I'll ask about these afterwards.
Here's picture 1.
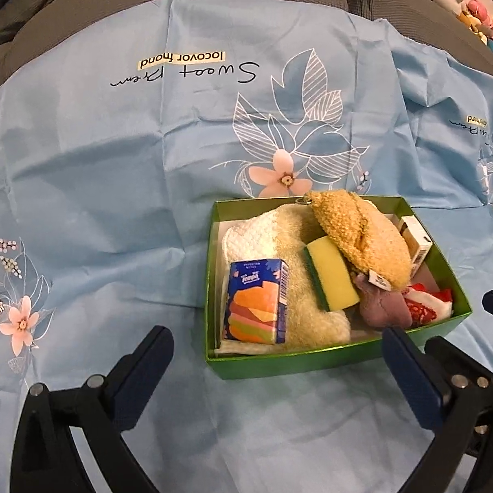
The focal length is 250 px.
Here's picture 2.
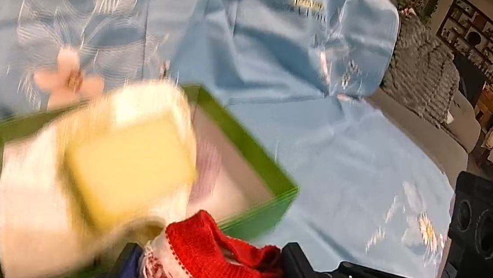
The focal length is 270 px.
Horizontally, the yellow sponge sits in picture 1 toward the right.
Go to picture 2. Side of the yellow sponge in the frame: left.
